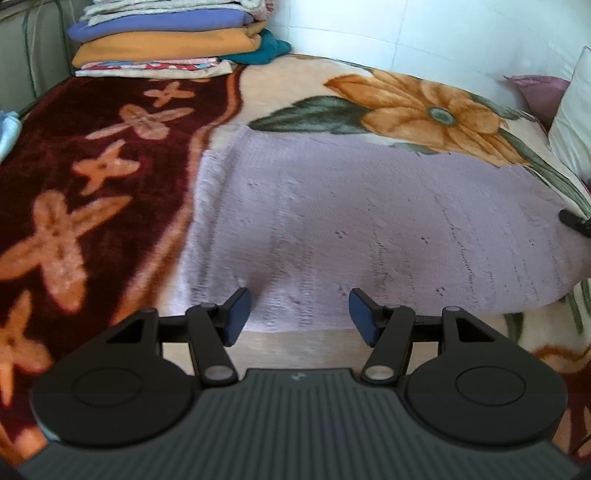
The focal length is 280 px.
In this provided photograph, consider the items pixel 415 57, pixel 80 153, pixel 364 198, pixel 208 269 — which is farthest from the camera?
pixel 415 57

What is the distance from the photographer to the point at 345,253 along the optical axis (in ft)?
0.68

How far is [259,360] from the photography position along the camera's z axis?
15.2cm

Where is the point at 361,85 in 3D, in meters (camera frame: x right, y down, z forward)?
(0.136, -0.312, 0.539)

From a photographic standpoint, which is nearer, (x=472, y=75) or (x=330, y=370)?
(x=330, y=370)

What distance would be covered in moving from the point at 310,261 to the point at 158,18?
59.6cm

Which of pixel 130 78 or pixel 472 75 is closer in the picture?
pixel 130 78

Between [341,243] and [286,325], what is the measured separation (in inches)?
3.11

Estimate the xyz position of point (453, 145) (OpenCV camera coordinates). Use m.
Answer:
(0.293, -0.155, 0.448)

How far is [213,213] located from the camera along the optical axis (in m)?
0.21

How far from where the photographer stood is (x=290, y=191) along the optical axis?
245 mm

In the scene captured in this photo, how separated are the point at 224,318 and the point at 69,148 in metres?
0.38

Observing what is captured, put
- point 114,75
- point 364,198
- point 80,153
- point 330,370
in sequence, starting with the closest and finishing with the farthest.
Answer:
1. point 330,370
2. point 364,198
3. point 80,153
4. point 114,75

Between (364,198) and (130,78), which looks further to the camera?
(130,78)

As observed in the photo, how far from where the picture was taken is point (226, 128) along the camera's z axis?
0.35 meters

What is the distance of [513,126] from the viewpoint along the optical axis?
0.56m

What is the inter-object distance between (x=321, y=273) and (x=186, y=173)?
0.618 ft

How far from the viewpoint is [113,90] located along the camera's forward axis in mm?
402

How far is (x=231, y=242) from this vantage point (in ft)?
0.64

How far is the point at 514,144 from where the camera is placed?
0.51 m

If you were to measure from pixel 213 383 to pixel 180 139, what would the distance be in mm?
334

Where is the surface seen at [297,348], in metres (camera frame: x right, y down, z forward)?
(-0.001, 0.077, 0.160)

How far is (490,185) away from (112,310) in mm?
428
